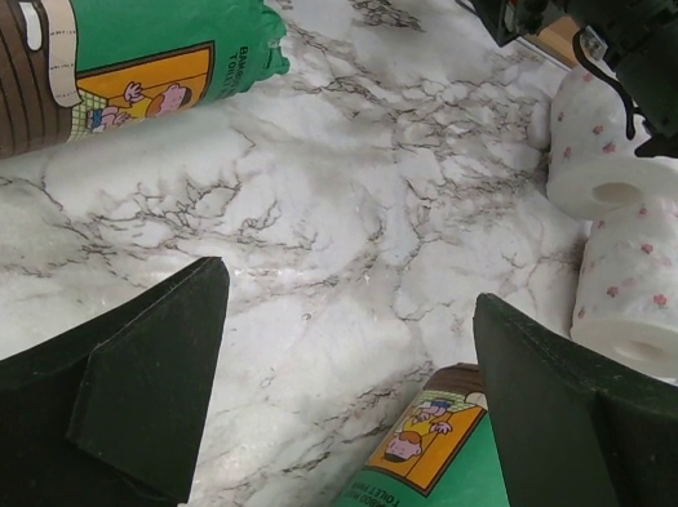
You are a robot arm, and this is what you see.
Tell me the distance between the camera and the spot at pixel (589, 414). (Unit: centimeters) In camera coordinates, the spot at pixel (589, 414) has a depth of 8.1cm.
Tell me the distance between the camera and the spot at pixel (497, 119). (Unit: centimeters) In camera coordinates, the spot at pixel (497, 119) has a depth of 43.6cm.
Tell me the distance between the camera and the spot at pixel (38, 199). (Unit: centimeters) In camera coordinates, the spot at pixel (38, 199) has a depth of 23.2cm.
